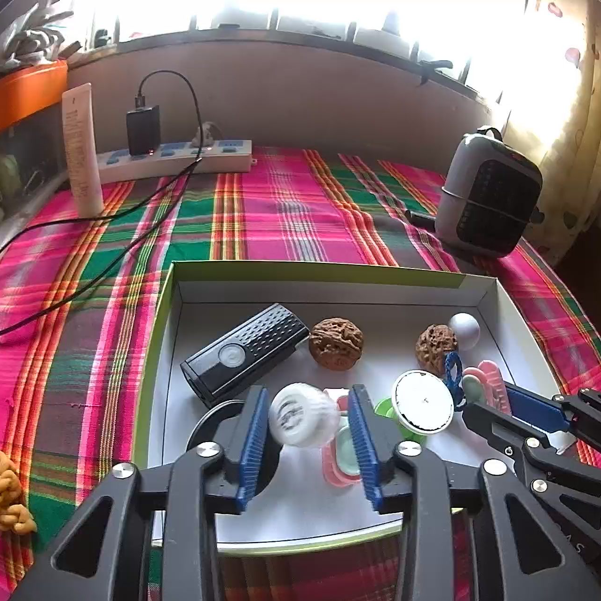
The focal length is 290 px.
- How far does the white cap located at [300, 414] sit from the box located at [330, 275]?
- 9.9 cm
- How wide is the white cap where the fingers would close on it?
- 2.8 cm
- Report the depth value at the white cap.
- 10.5 cm
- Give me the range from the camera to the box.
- 17.9 cm
